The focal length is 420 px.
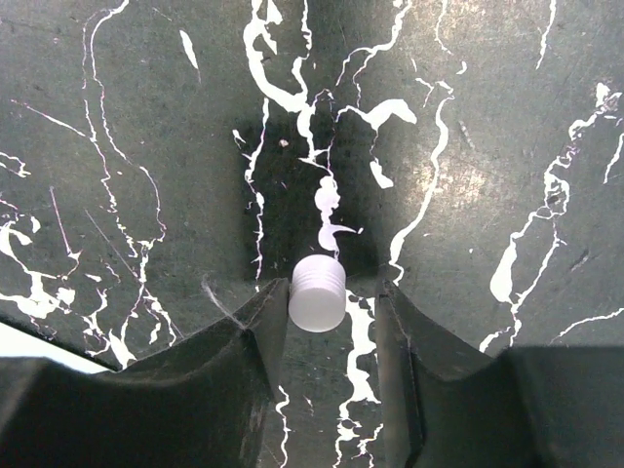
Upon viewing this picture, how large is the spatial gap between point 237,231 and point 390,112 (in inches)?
2.65

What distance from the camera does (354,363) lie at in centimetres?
18.1

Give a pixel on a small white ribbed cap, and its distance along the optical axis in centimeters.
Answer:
(318,292), 14.3 centimeters

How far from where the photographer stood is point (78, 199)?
0.152 meters

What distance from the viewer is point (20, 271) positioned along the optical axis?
168mm

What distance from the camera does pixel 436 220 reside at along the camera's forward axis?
0.484ft

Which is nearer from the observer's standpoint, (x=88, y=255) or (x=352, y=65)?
(x=352, y=65)

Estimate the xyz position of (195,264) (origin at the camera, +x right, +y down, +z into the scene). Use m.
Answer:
(-0.043, 0.011, 0.162)

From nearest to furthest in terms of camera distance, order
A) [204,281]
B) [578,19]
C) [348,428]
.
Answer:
[578,19]
[204,281]
[348,428]

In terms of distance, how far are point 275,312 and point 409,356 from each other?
0.174 ft

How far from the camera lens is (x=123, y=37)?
0.127m

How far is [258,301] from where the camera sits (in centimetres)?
11.9

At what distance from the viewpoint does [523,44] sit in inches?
4.70

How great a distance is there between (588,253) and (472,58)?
0.284 ft

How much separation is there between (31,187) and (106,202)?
2.5cm

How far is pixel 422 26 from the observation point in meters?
0.120

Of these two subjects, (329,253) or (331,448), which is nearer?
(329,253)

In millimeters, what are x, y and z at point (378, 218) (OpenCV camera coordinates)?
(24, -5, 149)
